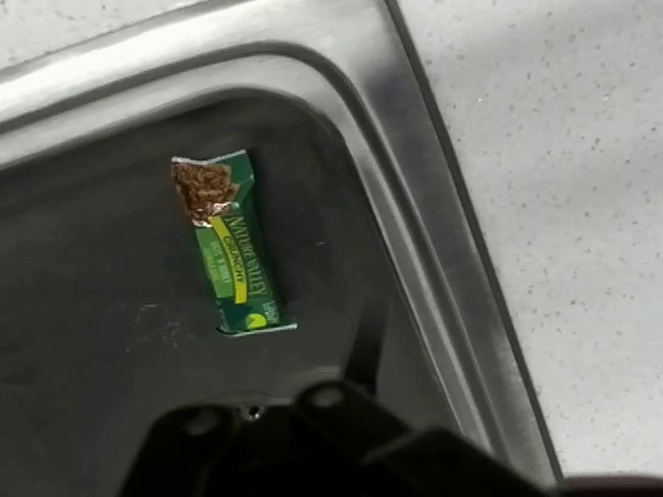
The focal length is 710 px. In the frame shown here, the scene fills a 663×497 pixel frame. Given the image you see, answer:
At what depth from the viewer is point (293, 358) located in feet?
1.85

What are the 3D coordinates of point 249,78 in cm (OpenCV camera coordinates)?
(-3.8, -8.1, 35.2)

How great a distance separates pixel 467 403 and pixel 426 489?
34.9 cm

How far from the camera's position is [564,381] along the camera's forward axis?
0.42 metres

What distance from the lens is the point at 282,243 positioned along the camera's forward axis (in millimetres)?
521

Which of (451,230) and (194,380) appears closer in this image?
(451,230)

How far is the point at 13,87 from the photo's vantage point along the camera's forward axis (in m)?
0.35

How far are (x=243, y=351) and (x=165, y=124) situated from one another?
0.18m

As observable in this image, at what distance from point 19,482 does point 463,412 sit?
1.205ft

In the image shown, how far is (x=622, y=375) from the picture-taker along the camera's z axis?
414 millimetres

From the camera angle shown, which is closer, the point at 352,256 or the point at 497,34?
the point at 497,34

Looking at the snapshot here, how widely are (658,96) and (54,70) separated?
0.29 metres

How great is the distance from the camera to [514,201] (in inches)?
14.65

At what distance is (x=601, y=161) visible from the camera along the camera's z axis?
362 millimetres

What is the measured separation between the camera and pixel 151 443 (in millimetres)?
110

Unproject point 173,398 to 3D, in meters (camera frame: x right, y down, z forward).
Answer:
(-0.118, 0.115, 0.576)

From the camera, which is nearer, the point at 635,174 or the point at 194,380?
the point at 635,174

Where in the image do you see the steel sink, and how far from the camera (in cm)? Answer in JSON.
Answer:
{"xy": [416, 182], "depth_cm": 36.6}
